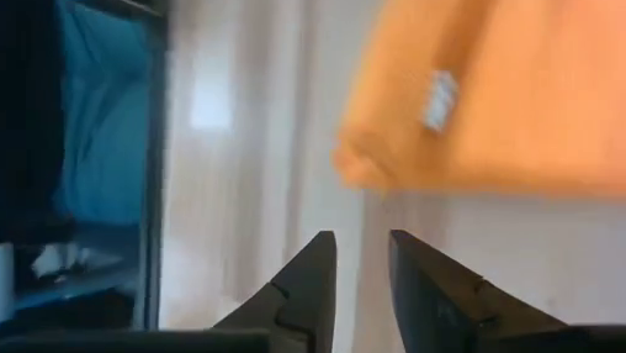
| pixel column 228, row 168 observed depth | 24 cm |
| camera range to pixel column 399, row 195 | 18 cm |
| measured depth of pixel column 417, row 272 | 8 cm |
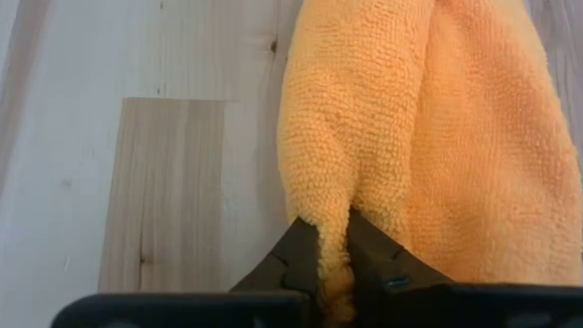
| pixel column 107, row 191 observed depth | 11 cm |
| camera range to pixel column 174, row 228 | 11 cm |
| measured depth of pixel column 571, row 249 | 10 cm |
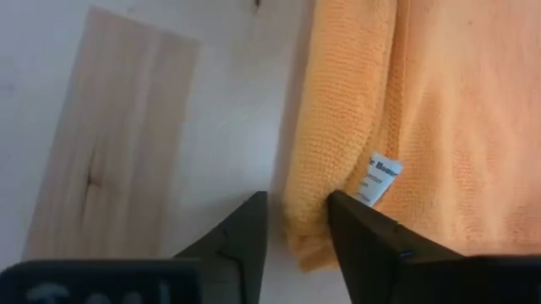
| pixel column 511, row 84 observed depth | 13 cm |
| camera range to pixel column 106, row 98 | 9 cm |
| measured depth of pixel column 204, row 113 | 10 cm |
